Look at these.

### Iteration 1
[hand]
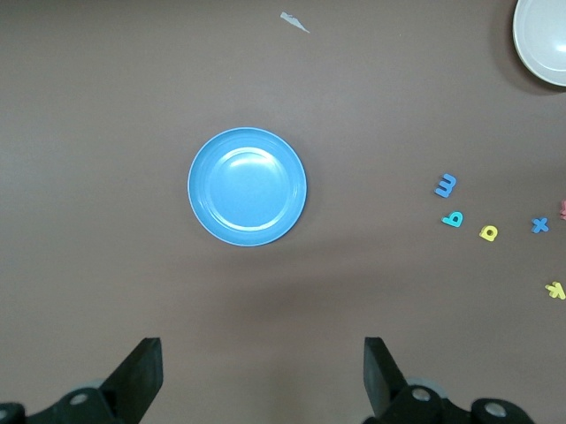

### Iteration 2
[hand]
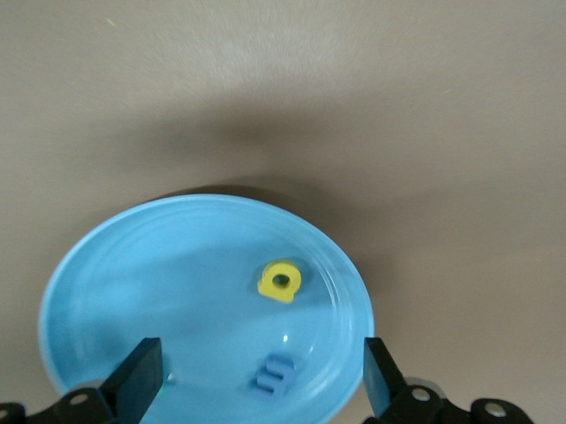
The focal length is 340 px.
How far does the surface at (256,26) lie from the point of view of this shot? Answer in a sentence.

The distance between the lens and the surface at (256,26) is 17.3 centimeters.

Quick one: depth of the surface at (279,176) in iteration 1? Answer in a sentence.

The estimated depth of the surface at (279,176) in iteration 1 from the camera is 58.2 centimeters.

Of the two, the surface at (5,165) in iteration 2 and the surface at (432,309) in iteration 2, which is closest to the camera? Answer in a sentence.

Between the surface at (432,309) in iteration 2 and the surface at (5,165) in iteration 2, the nearer to the camera turns out to be the surface at (5,165) in iteration 2.

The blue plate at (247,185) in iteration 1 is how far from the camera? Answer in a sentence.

From where the picture was taken, the blue plate at (247,185) in iteration 1 is about 58.6 centimeters away.

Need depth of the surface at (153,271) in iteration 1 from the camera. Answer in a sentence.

The camera is separated from the surface at (153,271) in iteration 1 by 61.6 centimeters.

